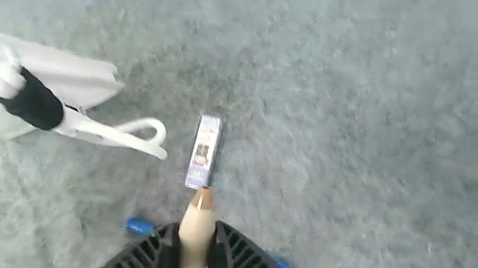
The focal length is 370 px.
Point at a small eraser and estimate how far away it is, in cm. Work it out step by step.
Position in the image: (208, 133)
Opposite edges: (195, 188), (213, 116)
Size in pixels = sqrt((213 - 195)^2 + (188 - 116)^2) = 74 px
Actual size: about 6.3 cm
Distance from the camera = focal length * actual size / size in pixels = 370 * 6.3 / 74 = 31.5 cm
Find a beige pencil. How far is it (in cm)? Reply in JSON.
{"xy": [197, 225], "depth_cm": 12.5}
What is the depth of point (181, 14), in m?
0.357
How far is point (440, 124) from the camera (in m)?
0.304
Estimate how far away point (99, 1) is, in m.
0.375
